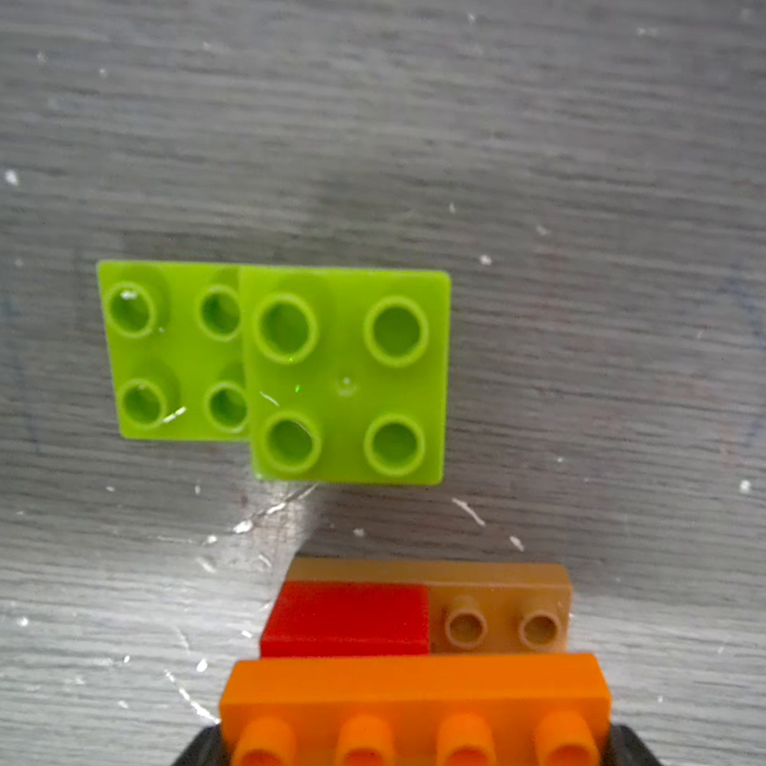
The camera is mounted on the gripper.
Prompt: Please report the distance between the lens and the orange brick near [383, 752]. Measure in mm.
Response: 79

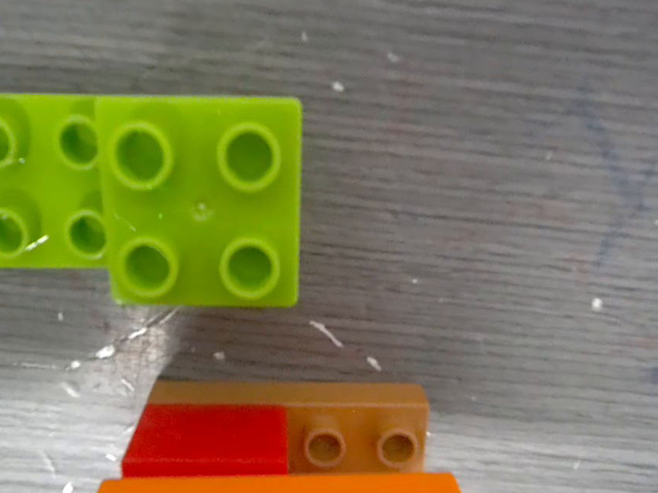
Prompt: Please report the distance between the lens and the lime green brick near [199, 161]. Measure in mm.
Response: 77

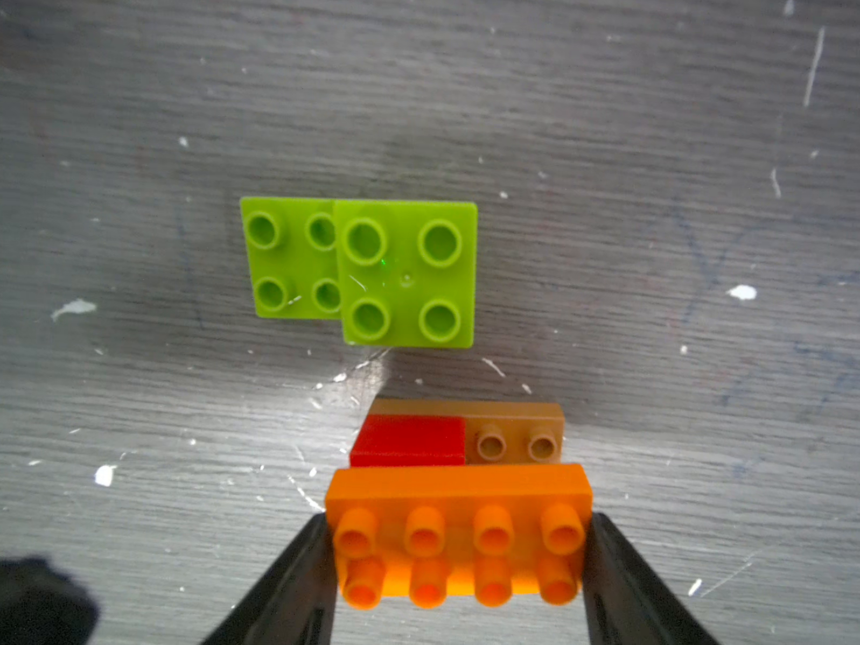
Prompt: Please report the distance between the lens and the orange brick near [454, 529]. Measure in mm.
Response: 83

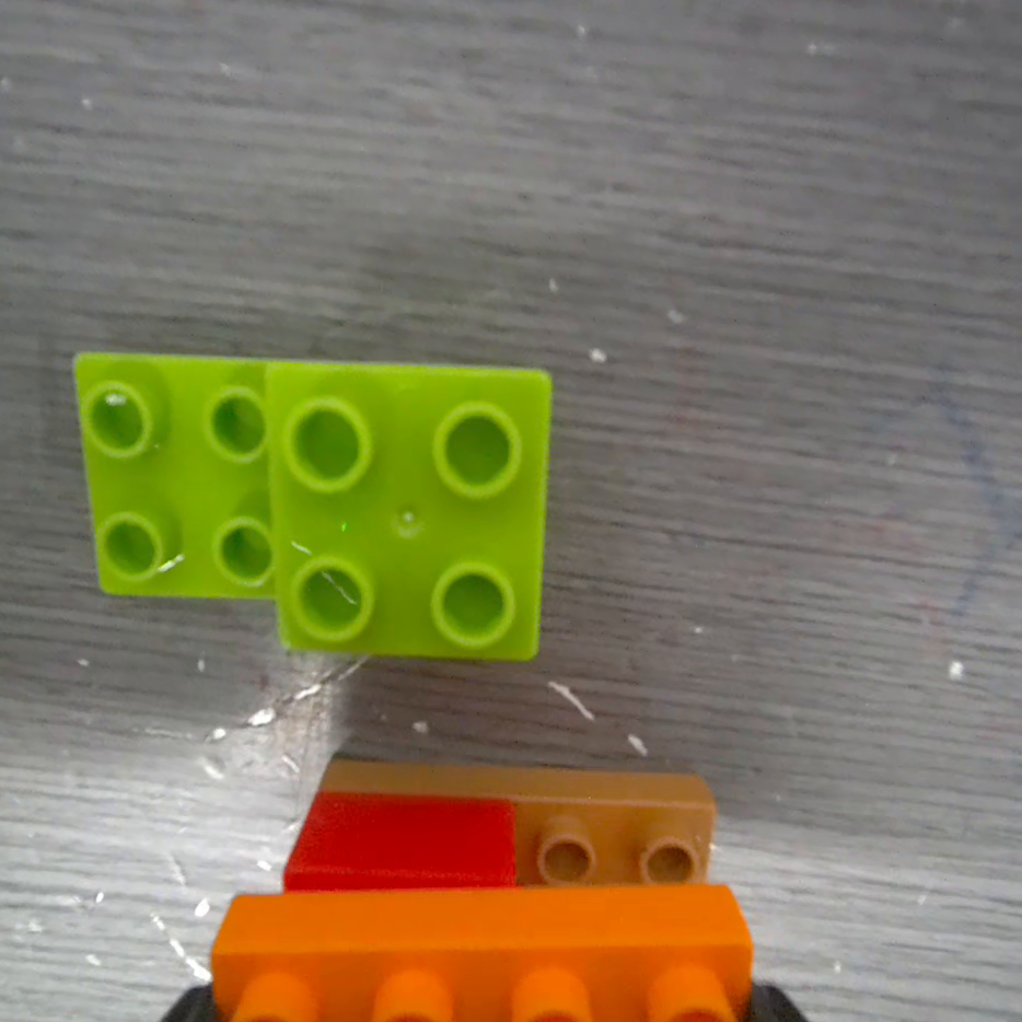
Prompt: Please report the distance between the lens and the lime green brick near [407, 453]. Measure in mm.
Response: 78

